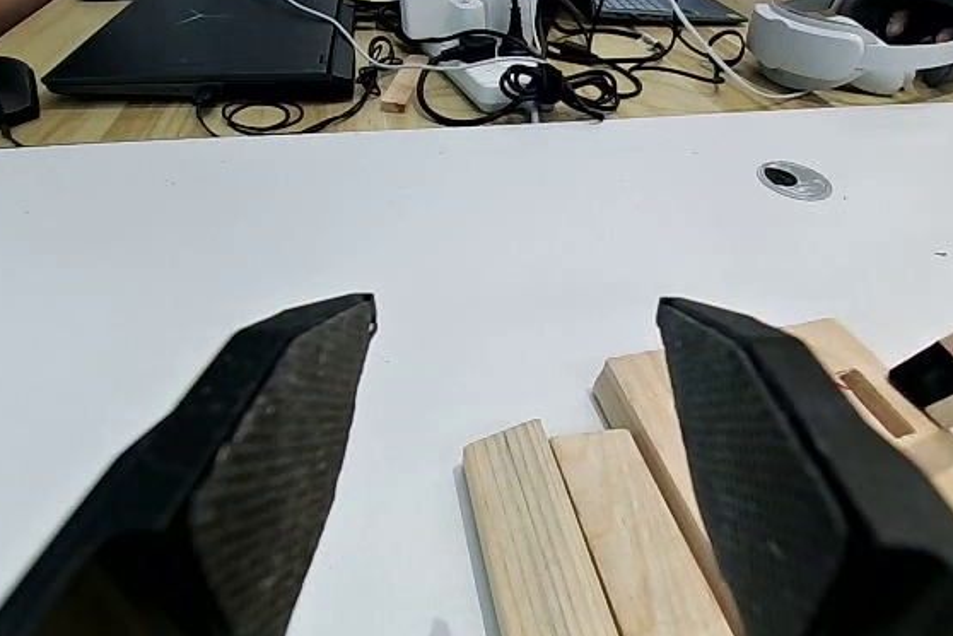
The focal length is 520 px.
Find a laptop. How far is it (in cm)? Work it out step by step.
Location: (306, 58)
Edge pixels: (87, 40), (345, 40)
Apparent span = 345 - 87 = 258 px
Physical span ≈ 25.9 cm
Distance from the camera = focal length * physical span / apparent span = 520 * 25.9 / 258 = 52.2 cm
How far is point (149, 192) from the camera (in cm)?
37.3
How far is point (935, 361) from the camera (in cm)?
23.0
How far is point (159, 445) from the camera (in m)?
0.056
